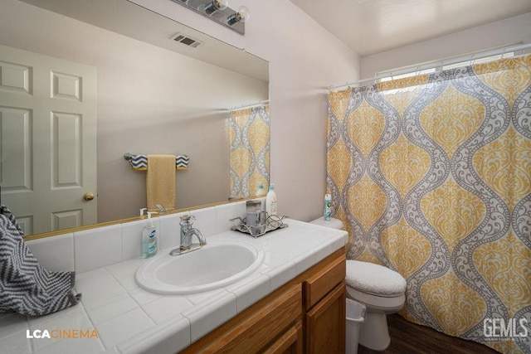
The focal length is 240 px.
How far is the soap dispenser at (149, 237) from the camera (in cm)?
95.6
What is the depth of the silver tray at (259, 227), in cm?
131.6
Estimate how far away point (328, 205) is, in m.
1.95
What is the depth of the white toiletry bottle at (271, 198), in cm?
145.7
